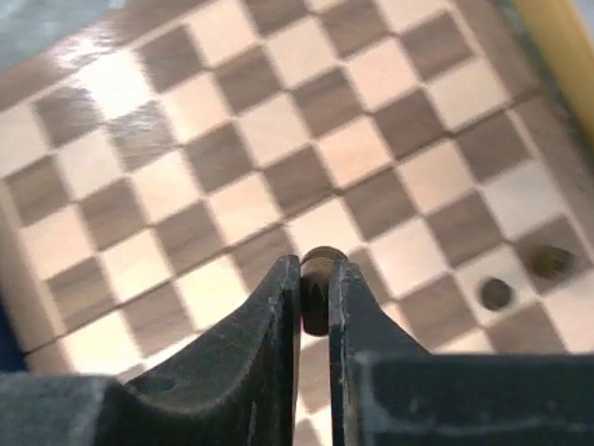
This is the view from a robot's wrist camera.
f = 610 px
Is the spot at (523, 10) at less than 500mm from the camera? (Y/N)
Y
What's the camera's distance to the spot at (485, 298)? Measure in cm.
28.1cm
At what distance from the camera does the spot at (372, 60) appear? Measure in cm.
30.1cm
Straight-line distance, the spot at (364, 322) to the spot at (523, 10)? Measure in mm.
264mm
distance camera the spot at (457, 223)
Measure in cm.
28.8cm
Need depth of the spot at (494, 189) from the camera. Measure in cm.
28.7cm
